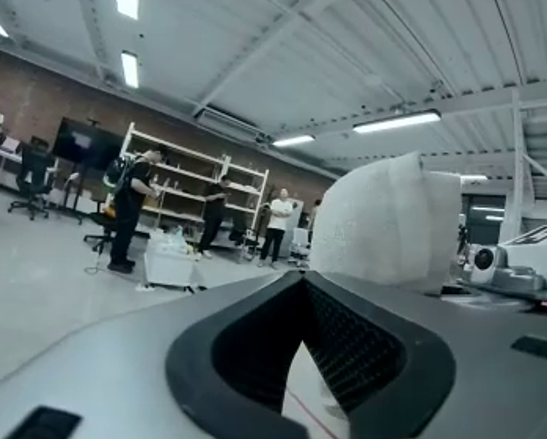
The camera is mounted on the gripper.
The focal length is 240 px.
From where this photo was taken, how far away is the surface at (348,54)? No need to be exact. About 1.9 m from the camera.
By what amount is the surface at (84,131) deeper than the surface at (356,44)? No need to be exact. The gap is 1.7 m.
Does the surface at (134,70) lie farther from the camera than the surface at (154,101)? no
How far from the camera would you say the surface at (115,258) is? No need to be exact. The surface at (115,258) sits about 2.7 m away.
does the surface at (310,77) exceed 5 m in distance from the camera no
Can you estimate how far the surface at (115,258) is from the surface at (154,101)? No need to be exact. That's roughly 3.2 m.
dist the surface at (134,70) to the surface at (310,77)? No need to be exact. I get 2.4 m.
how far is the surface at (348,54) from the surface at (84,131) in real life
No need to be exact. Roughly 4.4 m.
